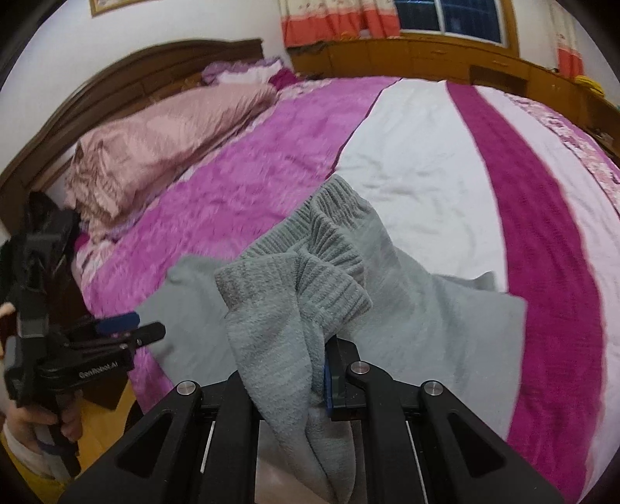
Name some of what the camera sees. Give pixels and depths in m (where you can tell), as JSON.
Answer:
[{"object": "pants", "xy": [310, 271], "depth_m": 0.092}, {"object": "dark wooden headboard", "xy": [135, 73]}]

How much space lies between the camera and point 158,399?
186 millimetres

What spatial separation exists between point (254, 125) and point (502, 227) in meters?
0.82

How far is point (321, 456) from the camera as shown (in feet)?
0.25

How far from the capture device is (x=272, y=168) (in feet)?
1.54

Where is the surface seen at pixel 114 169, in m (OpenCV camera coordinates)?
(-0.517, -0.239, 0.435)

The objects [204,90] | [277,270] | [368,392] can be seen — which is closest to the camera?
[368,392]

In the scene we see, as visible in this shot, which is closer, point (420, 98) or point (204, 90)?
point (420, 98)

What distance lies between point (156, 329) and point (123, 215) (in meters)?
0.48

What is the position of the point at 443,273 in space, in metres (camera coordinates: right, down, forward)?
(0.141, 0.013, 0.225)

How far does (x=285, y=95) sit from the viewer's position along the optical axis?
3.135 ft

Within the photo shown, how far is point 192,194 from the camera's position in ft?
1.56

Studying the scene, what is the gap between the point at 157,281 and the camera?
31.1cm

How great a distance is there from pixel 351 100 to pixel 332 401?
908 mm

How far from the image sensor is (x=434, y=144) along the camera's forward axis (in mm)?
402

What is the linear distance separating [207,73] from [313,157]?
1.20m

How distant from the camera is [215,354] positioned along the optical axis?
0.21 meters

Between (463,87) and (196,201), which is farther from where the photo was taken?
(463,87)
